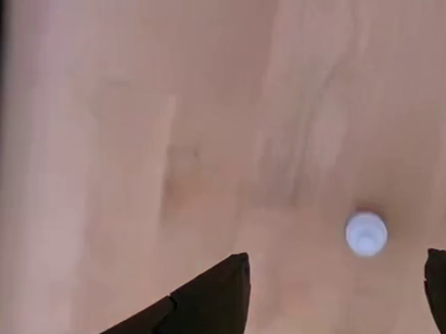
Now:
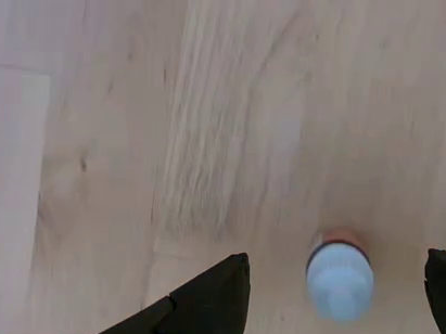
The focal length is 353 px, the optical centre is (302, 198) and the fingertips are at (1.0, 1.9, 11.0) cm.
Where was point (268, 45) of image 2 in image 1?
[324, 80]
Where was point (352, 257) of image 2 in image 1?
[374, 219]
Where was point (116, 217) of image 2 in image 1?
[217, 192]
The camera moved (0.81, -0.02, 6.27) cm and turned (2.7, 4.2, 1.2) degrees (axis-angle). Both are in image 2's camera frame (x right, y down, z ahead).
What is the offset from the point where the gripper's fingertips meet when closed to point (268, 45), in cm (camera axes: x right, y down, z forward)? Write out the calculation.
Same point in image 1: (324, 80)
Lens distortion: small
With the camera's turn undone = (324, 80) rotated by (-2.7, -4.2, -1.2) degrees = (296, 98)
Shift in y = 98 - 45 = 53 px
Pixels from centre = 98 - 198 = -100 px
Depth = (focal length * move down - pixels from centre * move ahead) / shift = (353 * (-0.02) - (-100) * 6.27) / 53 = (-7.06 - (-627)) / 53 = 619.94 / 53 = 11.7 cm
Right of the camera = (x - centre x) * depth / focal length = (268 - 302) * 11.7 / 353 = -1.1 cm
Down from the camera = (y - centre y) * depth / focal length = (45 - 198) * 11.7 / 353 = -5.1 cm
From the fingertips = (right, down, depth) - fingertips = (-1.1, -5.1, 11.7) - (1.0, 1.9, 11.0) = (-2.1, -7.0, 0.7) cm
If I closed now, would that point be between the fingertips? no
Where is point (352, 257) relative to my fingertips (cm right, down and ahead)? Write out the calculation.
Same point in image 1: (374, 219)
Lens distortion: small
With the camera's turn undone = (374, 219) rotated by (-2.7, -4.2, -1.2) degrees = (348, 234)
Shift in y = 234 - 257 = -23 px
Pixels from centre = 234 - 198 = 36 px
Depth = (focal length * move down - pixels from centre * move ahead) / shift = (353 * (-0.02) - 36 * 6.27) / (-23) = (-7.06 - 225.72) / (-23) = -232.78 / (-23) = 10.1 cm
Right of the camera = (x - centre x) * depth / focal length = (352 - 302) * 10.1 / 353 = 1.4 cm
Down from the camera = (y - centre y) * depth / focal length = (257 - 198) * 10.1 / 353 = 1.7 cm
From the fingertips = (right, down, depth) - fingertips = (1.4, 1.7, 10.1) - (1.0, 1.9, 11.0) = (0.4, -0.2, -0.9) cm
If I closed now, would that point be between the fingertips? yes
